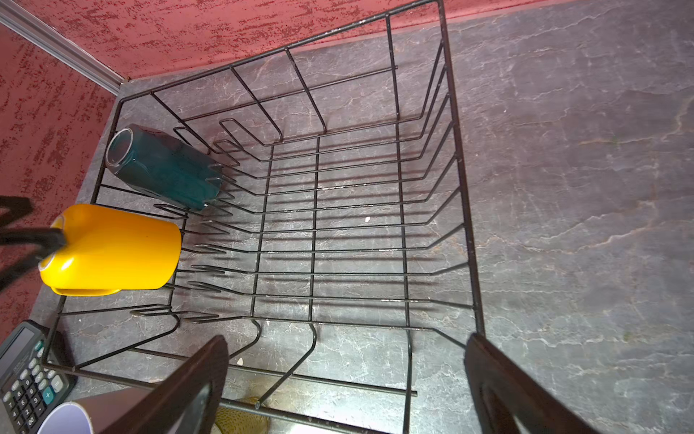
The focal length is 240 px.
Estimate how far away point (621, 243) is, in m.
0.23
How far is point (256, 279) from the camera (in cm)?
32.9
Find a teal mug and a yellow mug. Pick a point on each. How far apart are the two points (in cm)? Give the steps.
Teal mug: at (165, 165), depth ≈ 29.9 cm
Yellow mug: at (112, 248), depth ≈ 24.8 cm
Difference in the image plane ≈ 9.0 cm
Depth difference = 29.9 - 24.8 = 5.1 cm
Total distance = √(difference in the image plane² + depth difference²) = √(9.0² + 5.1²) = 10.3 cm
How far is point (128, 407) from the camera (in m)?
0.24
